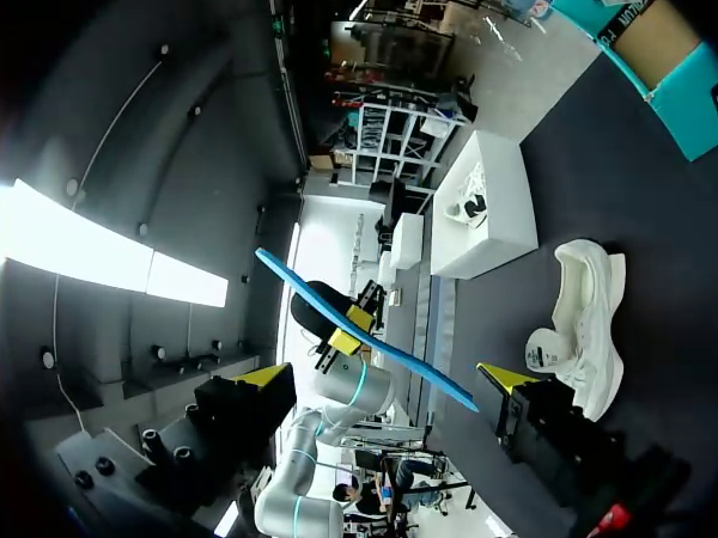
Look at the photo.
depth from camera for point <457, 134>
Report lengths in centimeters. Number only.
302.6

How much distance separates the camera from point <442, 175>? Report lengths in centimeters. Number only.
367.6

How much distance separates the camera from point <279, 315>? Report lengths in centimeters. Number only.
467.0

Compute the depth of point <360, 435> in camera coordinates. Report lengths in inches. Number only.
72.2

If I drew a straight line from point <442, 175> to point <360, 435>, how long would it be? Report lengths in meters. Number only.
3.729

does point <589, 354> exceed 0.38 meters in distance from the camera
nope

